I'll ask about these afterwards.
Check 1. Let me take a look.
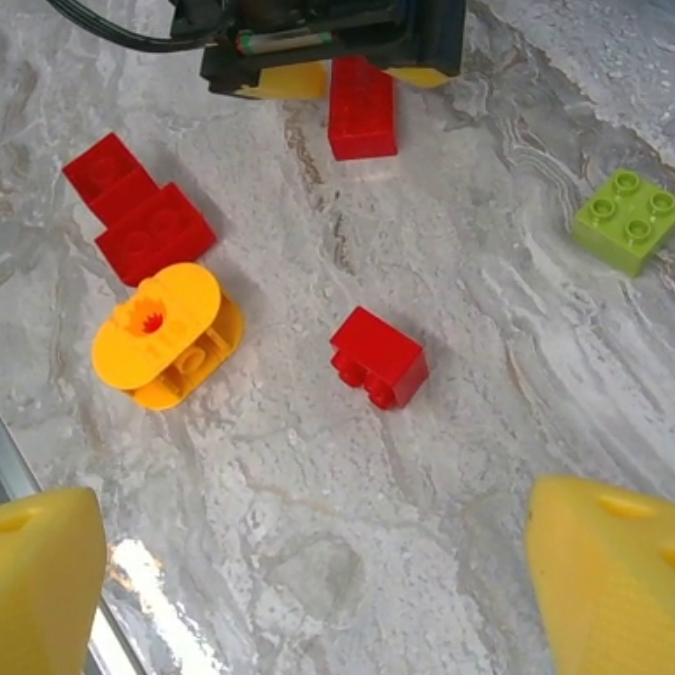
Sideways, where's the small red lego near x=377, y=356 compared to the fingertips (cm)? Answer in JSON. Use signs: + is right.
{"right_cm": 3}
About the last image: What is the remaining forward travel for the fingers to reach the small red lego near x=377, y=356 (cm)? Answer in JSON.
{"answer_cm": 15}
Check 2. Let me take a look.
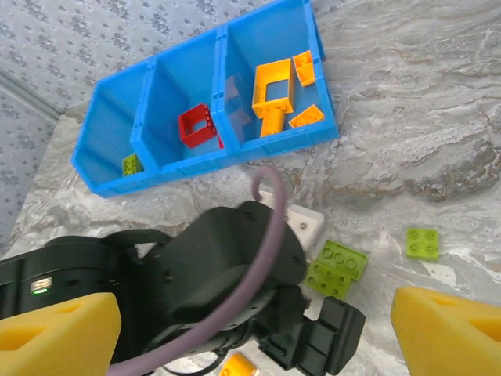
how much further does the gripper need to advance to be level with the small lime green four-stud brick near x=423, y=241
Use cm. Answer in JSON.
{"answer_cm": 21}
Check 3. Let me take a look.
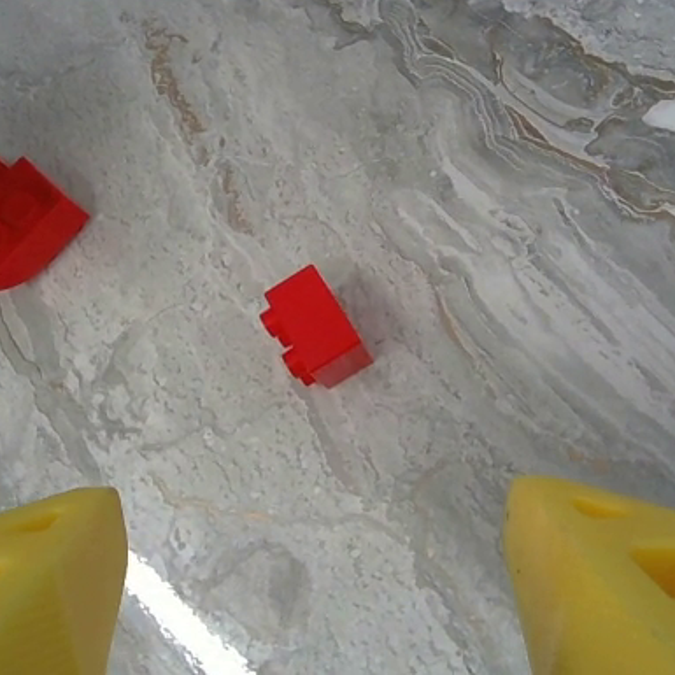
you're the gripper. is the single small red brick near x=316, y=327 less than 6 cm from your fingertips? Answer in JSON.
{"answer": false}
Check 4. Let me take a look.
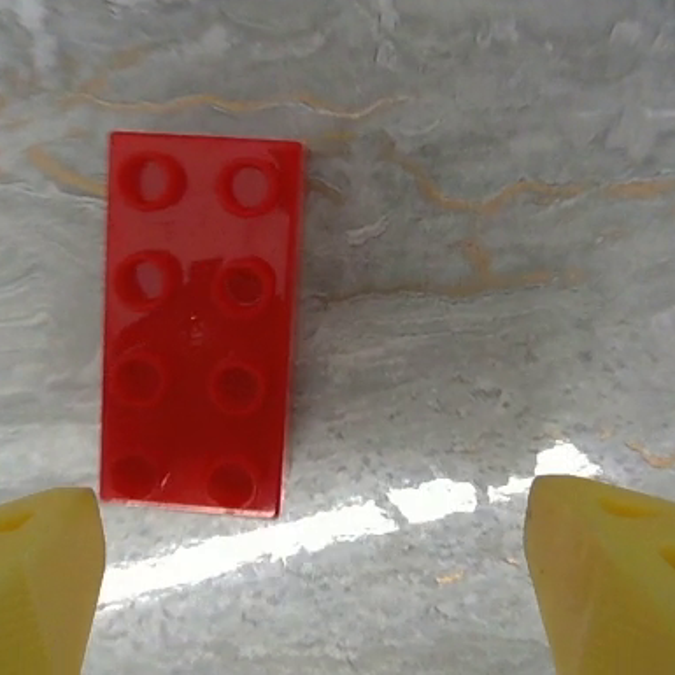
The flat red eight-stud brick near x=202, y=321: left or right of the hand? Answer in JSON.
{"answer": "left"}
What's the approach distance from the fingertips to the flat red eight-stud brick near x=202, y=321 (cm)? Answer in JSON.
{"answer_cm": 3}
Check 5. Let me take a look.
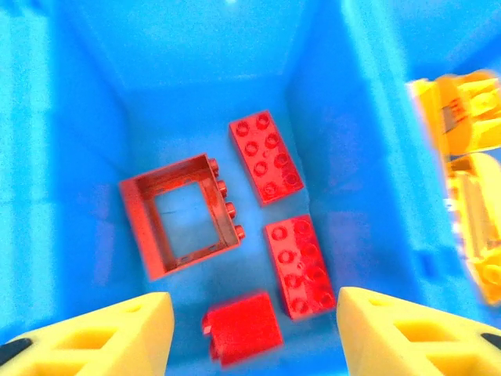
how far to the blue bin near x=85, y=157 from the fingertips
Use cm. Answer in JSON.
{"answer_cm": 11}
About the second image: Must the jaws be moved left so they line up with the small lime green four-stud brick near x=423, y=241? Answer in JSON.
{"answer": false}
